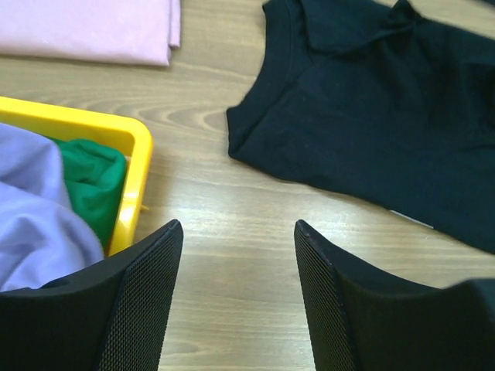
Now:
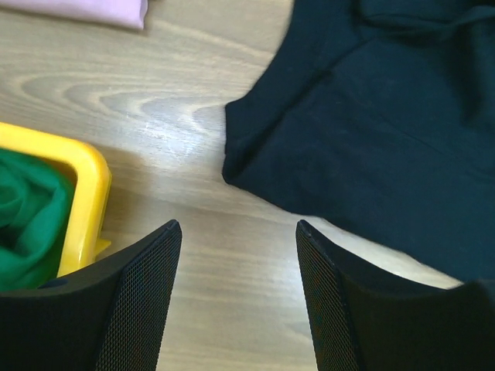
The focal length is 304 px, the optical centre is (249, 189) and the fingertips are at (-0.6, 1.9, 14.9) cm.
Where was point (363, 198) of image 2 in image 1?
[331, 161]
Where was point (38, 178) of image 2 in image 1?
[104, 152]
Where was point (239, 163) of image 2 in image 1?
[240, 143]
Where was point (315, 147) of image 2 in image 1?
[291, 129]
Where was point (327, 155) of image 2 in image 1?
[301, 134]
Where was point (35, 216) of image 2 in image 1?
[104, 172]
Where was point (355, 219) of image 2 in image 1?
[327, 176]
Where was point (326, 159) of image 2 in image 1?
[301, 137]
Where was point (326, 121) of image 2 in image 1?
[297, 112]
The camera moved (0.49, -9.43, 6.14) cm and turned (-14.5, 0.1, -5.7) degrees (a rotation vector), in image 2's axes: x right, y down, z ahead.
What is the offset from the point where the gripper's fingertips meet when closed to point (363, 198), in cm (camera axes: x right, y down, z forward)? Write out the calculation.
In image 1: (331, 161)
Lens distortion: small
Corrected for the turn = (331, 161) rotated by (14.5, -0.1, 5.7) degrees = (341, 89)
Parallax in y = 89 - 198 = -109 px
Pixels from centre = 89 - 189 = -100 px
Depth = (focal length * move down - pixels from centre * move ahead) / parallax = (304 * (-9.43) - (-100) * 6.14) / (-109) = (-2866.72 - (-614)) / (-109) = -2252.72 / (-109) = 20.7 cm
Right of the camera = (x - centre x) * depth / focal length = (363 - 249) * 20.7 / 304 = 7.8 cm
Down from the camera = (y - centre y) * depth / focal length = (198 - 189) * 20.7 / 304 = 0.6 cm
From the fingertips = (right, down, depth) - fingertips = (7.8, 0.6, 20.7) - (-0.6, 1.9, 14.9) = (8.4, -1.3, 5.8) cm
Between the fingers? no
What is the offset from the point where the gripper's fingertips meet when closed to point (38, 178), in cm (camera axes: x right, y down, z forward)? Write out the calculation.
In image 1: (104, 152)
Lens distortion: small
Corrected for the turn = (104, 152) rotated by (14.5, -0.1, 5.7) degrees = (101, 54)
Parallax in y = 54 - 178 = -124 px
Pixels from centre = 54 - 189 = -135 px
Depth = (focal length * move down - pixels from centre * move ahead) / parallax = (304 * (-9.43) - (-135) * 6.14) / (-124) = (-2866.72 - (-828.9)) / (-124) = -2037.82 / (-124) = 16.4 cm
Right of the camera = (x - centre x) * depth / focal length = (38 - 249) * 16.4 / 304 = -11.4 cm
Down from the camera = (y - centre y) * depth / focal length = (178 - 189) * 16.4 / 304 = -0.6 cm
From the fingertips = (right, down, depth) - fingertips = (-11.4, -0.6, 16.4) - (-0.6, 1.9, 14.9) = (-10.8, -2.5, 1.5) cm
Between the fingers? no
